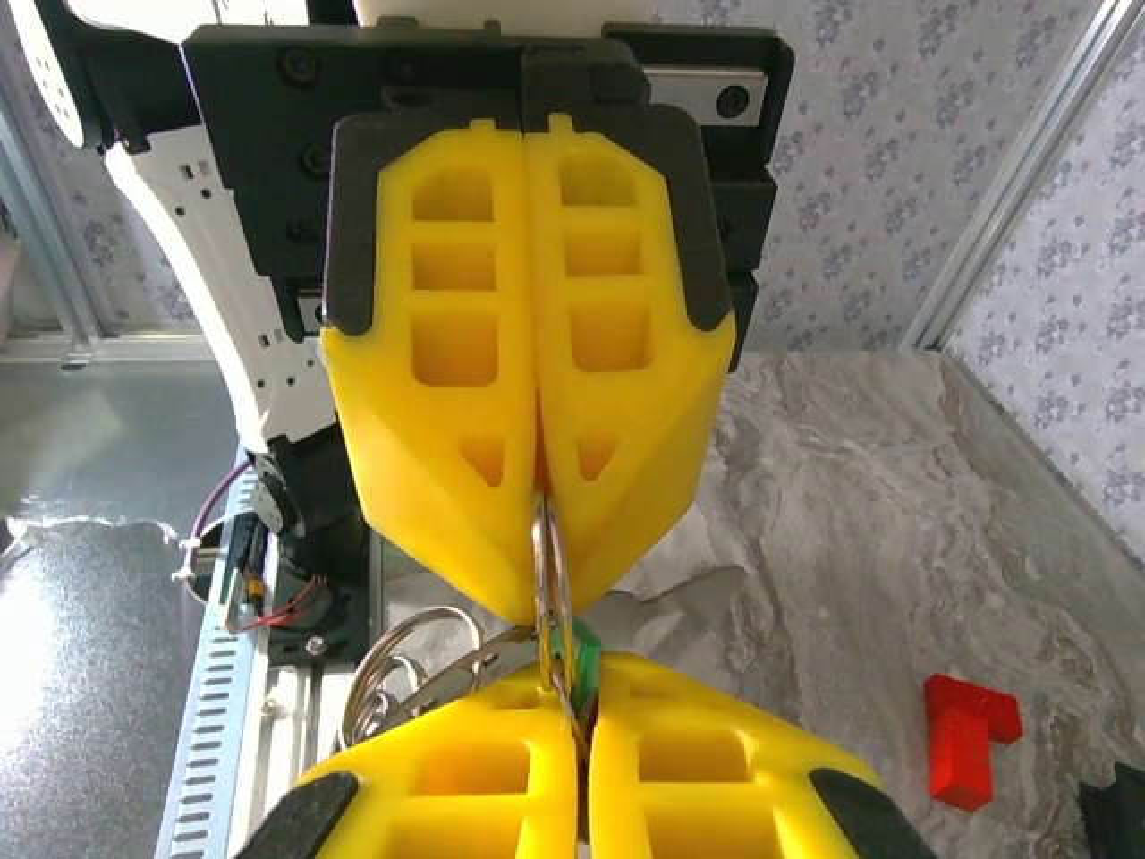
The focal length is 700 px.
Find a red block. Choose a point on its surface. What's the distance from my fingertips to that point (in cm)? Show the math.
Where the fingertips would meet: pixel (582, 695), depth ≈ 9.3 cm
Red block: pixel (959, 779), depth ≈ 47.6 cm
Ahead = object depth - fingertip depth = 47.6 - 9.3 = 38.3 cm
Right of the fingertips ≈ 26.4 cm
Down from the fingertips ≈ 20.5 cm
Straight-line distance = √(ahead² + right² + down²) = √(38.3² + 26.4² + 20.5²) = 50.8 cm
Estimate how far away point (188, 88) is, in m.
0.38
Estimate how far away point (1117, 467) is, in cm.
72.5
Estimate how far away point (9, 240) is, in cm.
76.8
